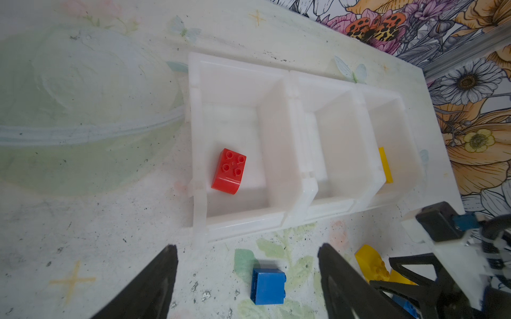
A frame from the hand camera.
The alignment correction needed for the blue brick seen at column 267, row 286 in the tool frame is 0.8 in right and 5.4 in down.
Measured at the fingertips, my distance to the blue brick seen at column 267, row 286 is 6.0 in.
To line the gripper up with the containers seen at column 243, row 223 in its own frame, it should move 0.3 in left and 2.3 in down.
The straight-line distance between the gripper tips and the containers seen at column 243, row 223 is 3.8 in.
